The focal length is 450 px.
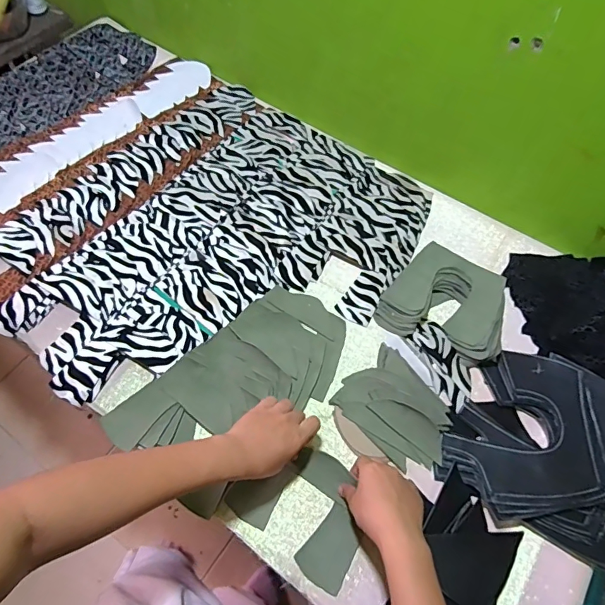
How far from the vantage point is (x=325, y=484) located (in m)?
0.547

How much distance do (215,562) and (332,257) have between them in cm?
90.0

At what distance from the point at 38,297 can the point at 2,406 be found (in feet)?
2.916

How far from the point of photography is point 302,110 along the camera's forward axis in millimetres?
832

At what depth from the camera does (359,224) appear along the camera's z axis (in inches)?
28.49

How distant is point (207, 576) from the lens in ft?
3.719

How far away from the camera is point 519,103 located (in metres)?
0.602

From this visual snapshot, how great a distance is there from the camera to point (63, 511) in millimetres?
322

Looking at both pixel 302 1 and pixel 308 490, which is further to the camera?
pixel 302 1

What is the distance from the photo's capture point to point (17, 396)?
1296 mm

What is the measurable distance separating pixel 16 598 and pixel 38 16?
1256mm

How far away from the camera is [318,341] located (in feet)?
2.067

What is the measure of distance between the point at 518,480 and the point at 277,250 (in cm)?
43.3

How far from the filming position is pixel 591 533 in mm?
520

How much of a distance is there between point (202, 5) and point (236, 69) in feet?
0.396

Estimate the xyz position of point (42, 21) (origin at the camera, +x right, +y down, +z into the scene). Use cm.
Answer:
(-59.0, -63.8, 96.4)

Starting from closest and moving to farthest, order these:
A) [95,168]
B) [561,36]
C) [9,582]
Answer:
1. [9,582]
2. [561,36]
3. [95,168]

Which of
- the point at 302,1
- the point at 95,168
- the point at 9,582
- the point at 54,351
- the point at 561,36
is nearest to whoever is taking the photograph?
the point at 9,582

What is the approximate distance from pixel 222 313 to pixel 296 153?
34.2cm

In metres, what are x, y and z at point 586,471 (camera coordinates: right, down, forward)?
(0.325, 0.194, 0.541)

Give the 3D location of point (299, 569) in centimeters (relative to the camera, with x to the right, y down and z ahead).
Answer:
(-0.4, 29.5, 50.7)

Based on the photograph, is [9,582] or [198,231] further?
[198,231]

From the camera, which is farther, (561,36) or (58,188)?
(58,188)
